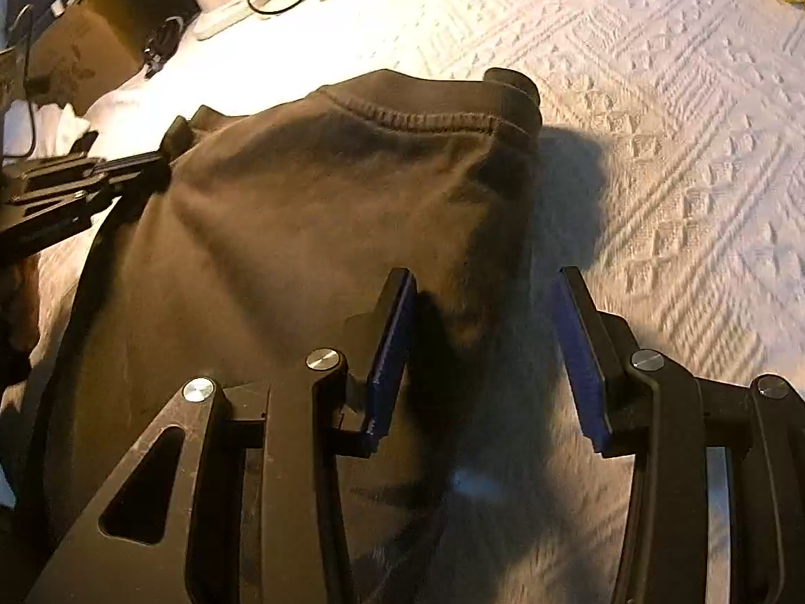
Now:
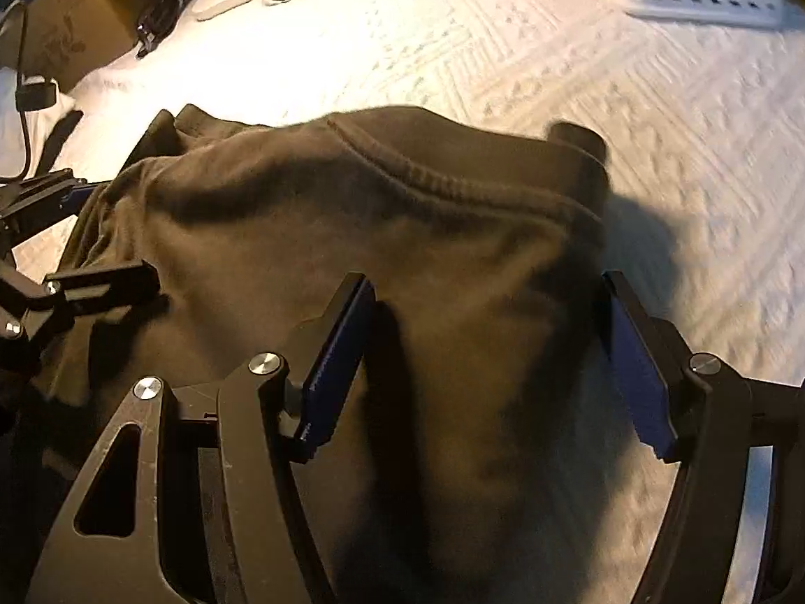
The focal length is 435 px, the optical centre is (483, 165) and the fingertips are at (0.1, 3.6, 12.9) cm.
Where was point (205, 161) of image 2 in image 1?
[223, 137]
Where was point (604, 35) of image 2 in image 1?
[548, 9]
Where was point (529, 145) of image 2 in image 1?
[473, 86]
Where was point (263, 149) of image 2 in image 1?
[270, 119]
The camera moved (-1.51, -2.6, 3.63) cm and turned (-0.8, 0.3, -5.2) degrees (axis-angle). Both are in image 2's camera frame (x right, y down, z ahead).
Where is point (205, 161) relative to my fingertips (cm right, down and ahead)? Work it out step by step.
Match in image 1: (223, 137)
Lens distortion: too large to triangulate
Estimated depth: about 15.1 cm
Right of the camera: about -11.3 cm
Down from the camera: about -0.2 cm
From the fingertips = (right, down, depth) - fingertips = (-11.3, -0.2, 15.1) - (0.1, 3.6, 12.9) = (-11.4, -3.8, 2.2) cm
Is that point where the fingertips would close? no
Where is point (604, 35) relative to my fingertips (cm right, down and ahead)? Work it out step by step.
Match in image 1: (548, 9)
Lens distortion: small
Corrected for the turn = (548, 9) rotated by (0.8, -0.3, 5.2) degrees = (560, 9)
Disparity in x = 560 - 604 = -44 px
Pixels from centre = 560 - 483 = 77 px
Depth = (focal length * move right - pixels from centre * move ahead) / disparity = (435 * (-1.51) - 77 * 3.63) / (-44) = (-656.85 - 279.51) / (-44) = -936.36 / (-44) = 21.3 cm
Right of the camera: about 6.3 cm
Down from the camera: about -6.8 cm
From the fingertips = (right, down, depth) - fingertips = (6.3, -6.8, 21.3) - (0.1, 3.6, 12.9) = (6.2, -10.4, 8.4) cm
Is that point where the fingertips would close? no
